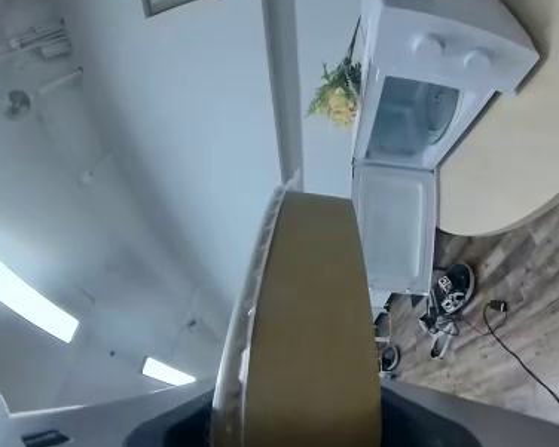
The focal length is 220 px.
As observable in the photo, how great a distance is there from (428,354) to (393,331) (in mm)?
1189

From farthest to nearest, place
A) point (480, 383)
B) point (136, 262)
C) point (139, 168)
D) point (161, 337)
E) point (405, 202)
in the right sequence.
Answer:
point (161, 337) → point (136, 262) → point (139, 168) → point (480, 383) → point (405, 202)

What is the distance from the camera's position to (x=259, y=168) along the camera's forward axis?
1.846m

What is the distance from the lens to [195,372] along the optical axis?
326.1 centimetres

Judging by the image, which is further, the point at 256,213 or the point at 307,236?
the point at 256,213

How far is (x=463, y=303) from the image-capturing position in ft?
3.772

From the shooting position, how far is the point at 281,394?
0.065 m

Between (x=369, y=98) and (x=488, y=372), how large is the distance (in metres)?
1.532

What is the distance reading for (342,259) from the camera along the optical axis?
106 millimetres

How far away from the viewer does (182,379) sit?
93.99 inches

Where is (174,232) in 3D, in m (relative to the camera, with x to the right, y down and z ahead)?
(-1.272, 0.080, 2.629)

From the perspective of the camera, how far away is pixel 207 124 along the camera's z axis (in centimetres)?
165.6

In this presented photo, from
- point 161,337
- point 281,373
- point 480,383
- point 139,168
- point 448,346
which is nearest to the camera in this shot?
point 281,373

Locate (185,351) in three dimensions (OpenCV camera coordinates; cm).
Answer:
(-155.2, 196.7, 307.3)

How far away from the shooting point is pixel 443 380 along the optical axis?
3.904ft

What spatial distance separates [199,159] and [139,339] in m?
2.291

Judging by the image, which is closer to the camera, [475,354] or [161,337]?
[475,354]

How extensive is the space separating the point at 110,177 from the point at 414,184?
2.516 meters

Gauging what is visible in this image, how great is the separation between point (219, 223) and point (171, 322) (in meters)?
1.742

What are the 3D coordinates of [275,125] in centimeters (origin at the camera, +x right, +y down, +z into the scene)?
(-3.3, -70.6, 159.1)

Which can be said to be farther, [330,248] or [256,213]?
[256,213]

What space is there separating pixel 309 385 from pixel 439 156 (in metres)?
0.640

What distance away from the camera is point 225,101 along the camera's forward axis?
151.8cm
